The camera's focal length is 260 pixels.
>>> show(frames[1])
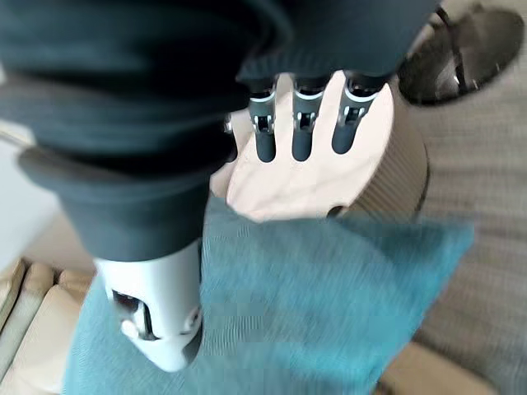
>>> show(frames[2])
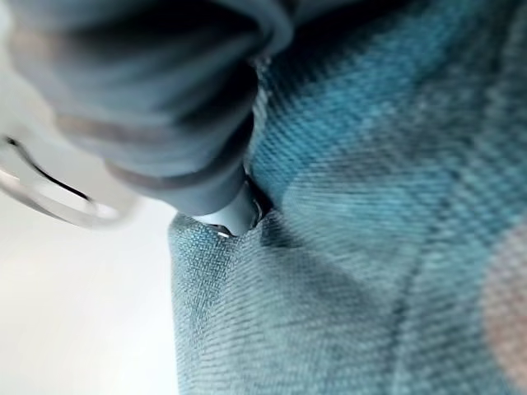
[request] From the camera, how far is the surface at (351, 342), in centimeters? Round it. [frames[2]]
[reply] 7 centimetres
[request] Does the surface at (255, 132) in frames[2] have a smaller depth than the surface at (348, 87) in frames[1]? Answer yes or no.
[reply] Yes
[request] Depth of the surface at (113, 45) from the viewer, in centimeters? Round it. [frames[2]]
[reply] 4 centimetres
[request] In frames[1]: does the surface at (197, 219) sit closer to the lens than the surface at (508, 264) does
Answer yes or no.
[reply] Yes
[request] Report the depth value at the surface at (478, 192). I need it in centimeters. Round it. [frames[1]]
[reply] 59 centimetres
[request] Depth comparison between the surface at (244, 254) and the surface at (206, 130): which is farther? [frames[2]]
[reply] The surface at (244, 254)
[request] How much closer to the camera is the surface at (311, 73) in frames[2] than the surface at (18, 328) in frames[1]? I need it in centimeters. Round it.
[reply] 50 centimetres
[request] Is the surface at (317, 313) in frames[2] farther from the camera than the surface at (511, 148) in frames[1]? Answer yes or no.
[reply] No
